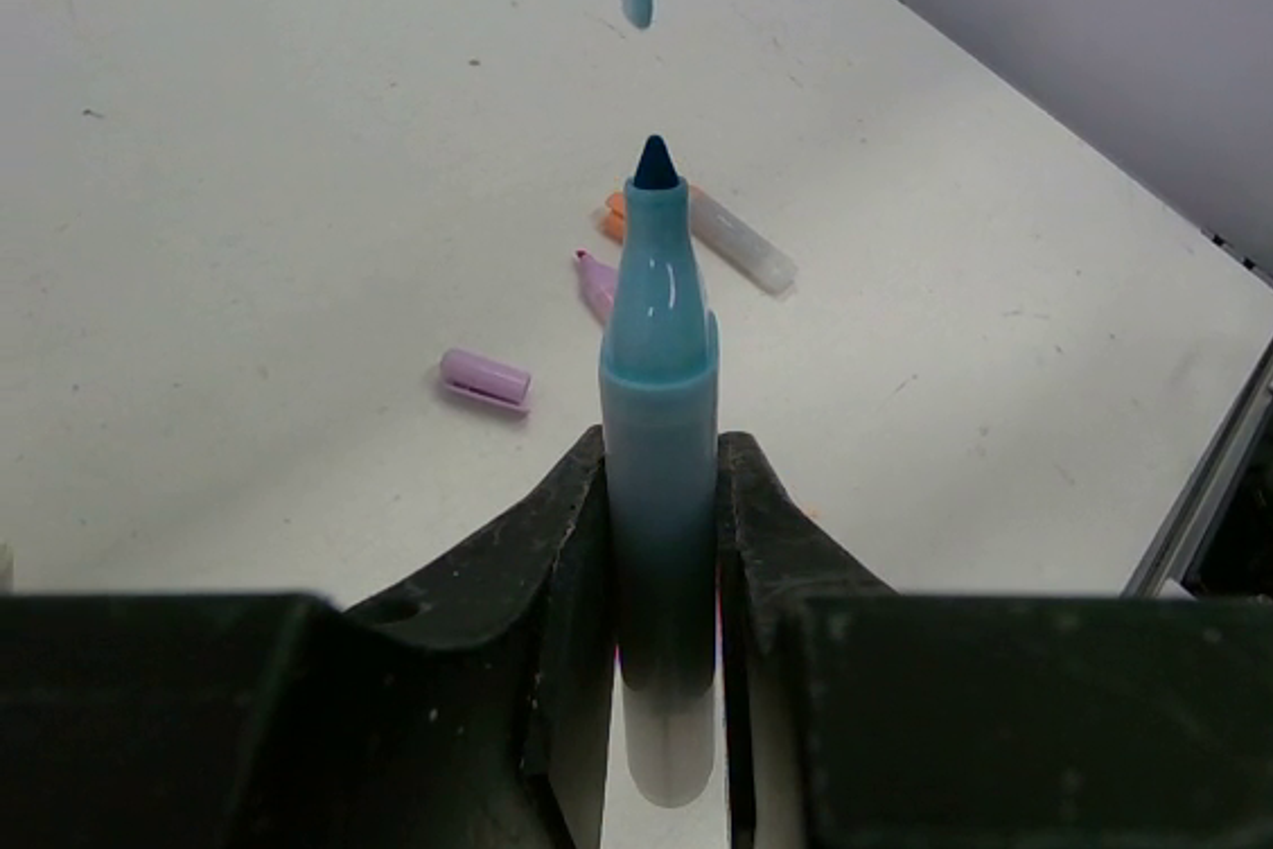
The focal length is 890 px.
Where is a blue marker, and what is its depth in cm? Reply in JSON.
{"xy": [660, 344], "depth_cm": 10.0}
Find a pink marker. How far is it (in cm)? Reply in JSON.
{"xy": [590, 265], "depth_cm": 47.4}
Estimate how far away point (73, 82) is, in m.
0.447
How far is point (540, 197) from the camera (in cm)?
49.9
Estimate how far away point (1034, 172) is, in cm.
66.8
